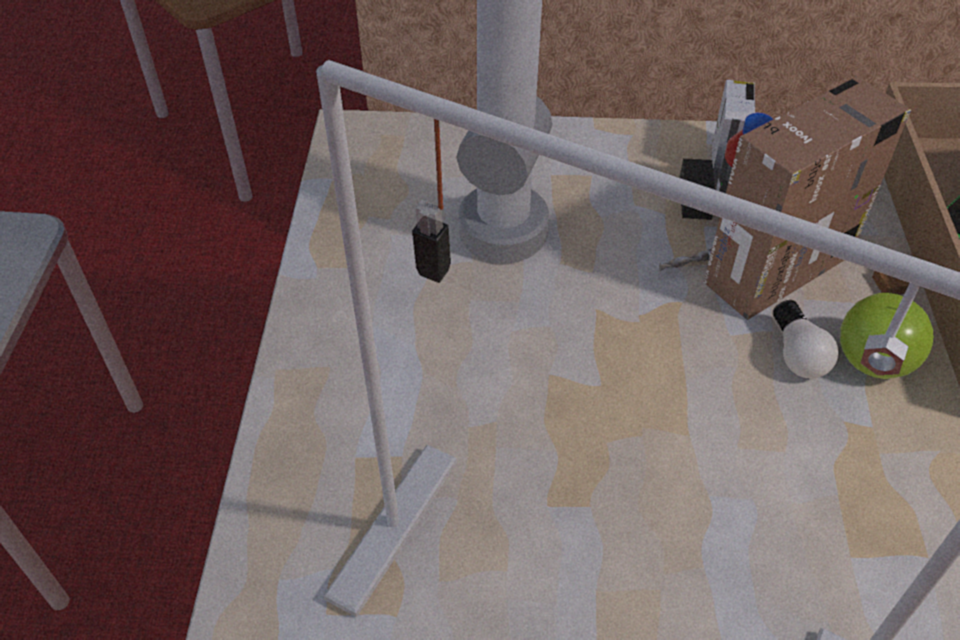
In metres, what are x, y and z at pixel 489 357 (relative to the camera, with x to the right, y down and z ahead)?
(0.009, 0.036, 0.941)

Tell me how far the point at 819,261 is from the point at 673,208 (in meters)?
0.169

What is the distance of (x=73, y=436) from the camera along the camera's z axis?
176.9 centimetres

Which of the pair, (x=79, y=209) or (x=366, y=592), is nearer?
(x=366, y=592)

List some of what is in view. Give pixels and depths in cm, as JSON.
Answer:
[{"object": "bulb", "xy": [804, 342], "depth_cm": 89.4}, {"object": "plug", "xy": [431, 242], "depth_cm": 51.3}]

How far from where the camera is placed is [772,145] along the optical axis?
848 mm

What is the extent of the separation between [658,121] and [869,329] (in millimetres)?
401

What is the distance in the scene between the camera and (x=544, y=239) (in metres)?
1.026

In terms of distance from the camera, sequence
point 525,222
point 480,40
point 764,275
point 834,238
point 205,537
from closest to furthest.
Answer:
1. point 834,238
2. point 480,40
3. point 764,275
4. point 525,222
5. point 205,537

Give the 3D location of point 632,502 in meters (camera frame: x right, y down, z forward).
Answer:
(0.130, 0.155, 0.839)

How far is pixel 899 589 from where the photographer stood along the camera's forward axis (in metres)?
0.787

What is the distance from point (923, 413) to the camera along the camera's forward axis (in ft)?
2.942

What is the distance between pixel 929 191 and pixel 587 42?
65.4 cm

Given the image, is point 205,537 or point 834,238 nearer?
point 834,238

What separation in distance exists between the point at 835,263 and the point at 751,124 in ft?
0.549

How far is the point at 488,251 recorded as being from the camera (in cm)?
100.5

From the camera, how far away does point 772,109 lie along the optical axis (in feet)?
5.157

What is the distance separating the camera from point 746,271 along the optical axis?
3.064 ft
